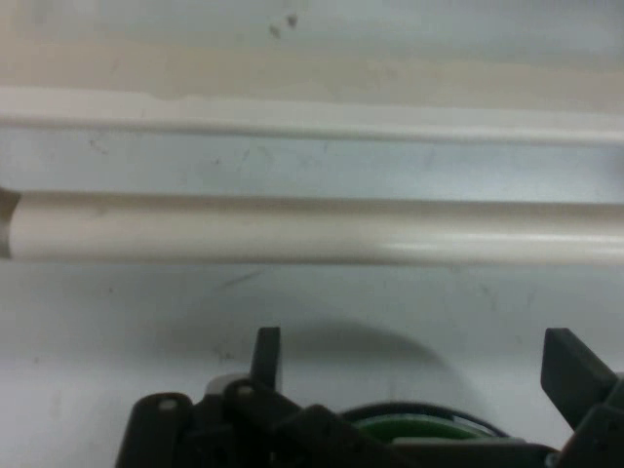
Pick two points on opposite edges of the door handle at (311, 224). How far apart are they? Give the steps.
Physical span ~ 2.1 cm
Edge pixels: (311, 262), (312, 200)
Span in the image = sqrt((312 - 311)**2 + (262 - 200)**2) = 62 px
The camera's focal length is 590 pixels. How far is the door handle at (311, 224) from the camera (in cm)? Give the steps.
Distance = focal length * physical span / span in the image = 590 * 2.1 / 62 = 20.0 cm
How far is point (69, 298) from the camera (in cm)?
28.8
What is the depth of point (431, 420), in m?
0.238
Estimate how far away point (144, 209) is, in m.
0.189
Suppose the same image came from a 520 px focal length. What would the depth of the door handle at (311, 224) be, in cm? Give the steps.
Distance = focal length * physical span / span in the image = 520 * 2.1 / 62 = 17.6 cm
